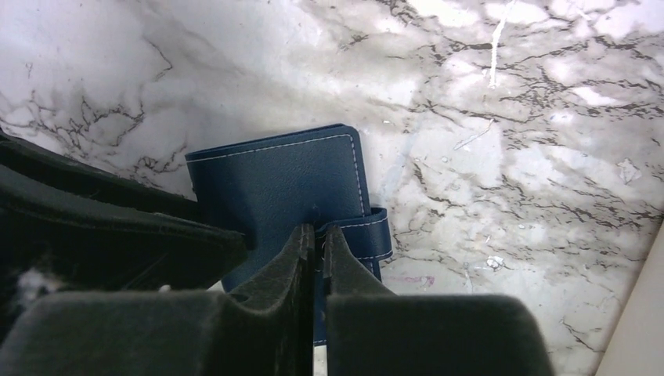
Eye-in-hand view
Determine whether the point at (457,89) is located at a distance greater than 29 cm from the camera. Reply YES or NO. NO
